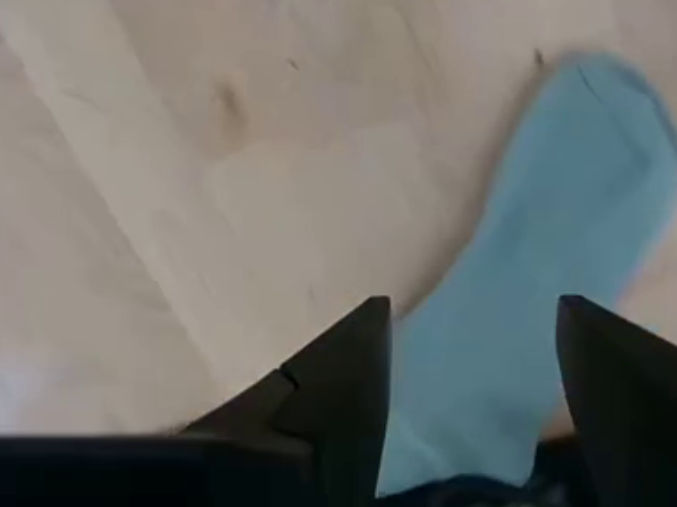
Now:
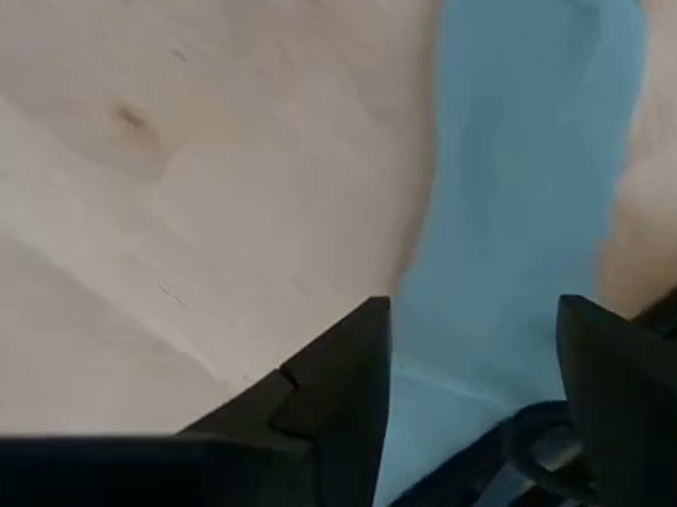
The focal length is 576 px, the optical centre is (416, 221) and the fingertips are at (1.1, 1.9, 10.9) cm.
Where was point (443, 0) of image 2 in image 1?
[530, 105]
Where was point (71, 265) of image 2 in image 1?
[118, 209]
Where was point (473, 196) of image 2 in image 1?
[492, 274]
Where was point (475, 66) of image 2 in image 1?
[535, 167]
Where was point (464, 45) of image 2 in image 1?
[533, 147]
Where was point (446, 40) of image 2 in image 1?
[521, 137]
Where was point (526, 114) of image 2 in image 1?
[561, 221]
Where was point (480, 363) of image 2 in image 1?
[443, 424]
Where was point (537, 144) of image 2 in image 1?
[560, 250]
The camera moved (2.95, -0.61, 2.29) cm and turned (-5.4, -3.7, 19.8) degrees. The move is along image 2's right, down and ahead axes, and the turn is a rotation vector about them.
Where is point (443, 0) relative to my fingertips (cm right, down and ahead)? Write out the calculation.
In image 1: (530, 105)
Lens distortion: small
Without the rotation = (530, 105) rotated by (5.4, 3.7, -19.8) degrees = (514, 6)
Parallax in x = 514 - 443 = 71 px
Pixels from centre = 514 - 416 = 98 px
Depth = (focal length * move right - pixels from centre * move ahead) / parallax = (576 * 2.95 - 98 * 2.29) / 71 = (1699.2 - 224.42) / 71 = 1474.78 / 71 = 20.8 cm
Right of the camera = (x - centre x) * depth / focal length = (443 - 416) * 20.8 / 576 = 1.0 cm
Down from the camera = (y - centre y) * depth / focal length = (0 - 221) * 20.8 / 576 = -8.0 cm
Offset = (right, down, depth) - fingertips = (1.0, -8.0, 20.8) - (1.1, 1.9, 10.9) = (-0.1, -9.9, 9.9) cm
Between the fingers? no
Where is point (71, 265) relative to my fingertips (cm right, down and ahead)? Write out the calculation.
In image 1: (118, 209)
Lens distortion: small
Without the rotation = (118, 209) rotated by (5.4, 3.7, -19.8) degrees = (167, 249)
Parallax in x = 167 - 71 = 96 px
Pixels from centre = 167 - 416 = -249 px
Depth = (focal length * move right - pixels from centre * move ahead) / parallax = (576 * 2.95 - (-249) * 2.29) / 96 = (1699.2 - (-570.21)) / 96 = 2269.41 / 96 = 23.6 cm
Right of the camera ≈ -14.3 cm
Down from the camera ≈ 1.8 cm
Offset = (right, down, depth) - fingertips = (-14.3, 1.8, 23.6) - (1.1, 1.9, 10.9) = (-15.4, -0.1, 12.7) cm
Between the fingers? no
